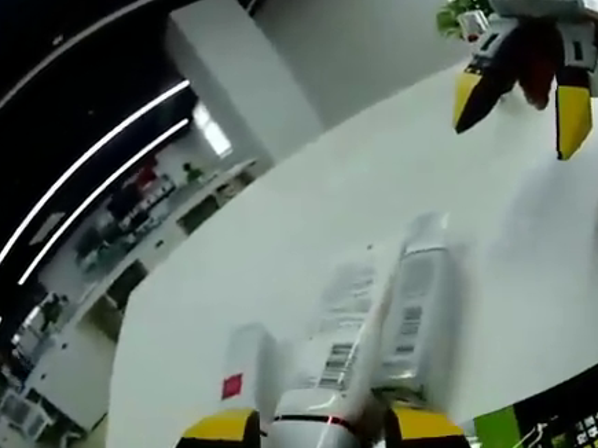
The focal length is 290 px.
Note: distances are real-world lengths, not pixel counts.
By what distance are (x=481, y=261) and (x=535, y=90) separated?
6.01 inches

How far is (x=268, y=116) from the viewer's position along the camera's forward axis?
8.938ft

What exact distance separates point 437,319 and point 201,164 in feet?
17.41

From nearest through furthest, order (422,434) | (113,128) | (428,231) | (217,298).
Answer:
(422,434), (428,231), (217,298), (113,128)

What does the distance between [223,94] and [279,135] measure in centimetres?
70.4

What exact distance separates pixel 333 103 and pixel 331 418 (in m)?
3.99

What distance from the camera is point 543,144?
220mm

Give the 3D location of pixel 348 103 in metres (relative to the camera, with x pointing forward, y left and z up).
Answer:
(3.468, -0.595, 1.557)

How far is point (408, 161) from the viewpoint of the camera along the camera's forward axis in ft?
1.20

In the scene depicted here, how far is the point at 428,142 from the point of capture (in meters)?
0.39

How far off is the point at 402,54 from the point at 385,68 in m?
0.29

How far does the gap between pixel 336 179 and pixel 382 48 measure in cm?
282.9

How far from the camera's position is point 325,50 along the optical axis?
310.0 cm

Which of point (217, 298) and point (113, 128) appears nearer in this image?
point (217, 298)

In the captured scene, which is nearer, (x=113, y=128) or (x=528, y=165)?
(x=528, y=165)

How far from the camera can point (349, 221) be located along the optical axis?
0.31 meters

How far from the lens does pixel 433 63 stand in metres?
2.23

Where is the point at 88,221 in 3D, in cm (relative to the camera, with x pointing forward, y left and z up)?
(414.1, 366.9, 22.8)

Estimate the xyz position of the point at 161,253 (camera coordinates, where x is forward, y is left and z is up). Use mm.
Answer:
(2025, 1040, -186)

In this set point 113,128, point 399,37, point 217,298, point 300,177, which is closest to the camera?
point 217,298

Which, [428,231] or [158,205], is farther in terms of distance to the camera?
[158,205]

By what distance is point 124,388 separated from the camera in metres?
0.29

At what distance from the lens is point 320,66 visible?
334.0cm
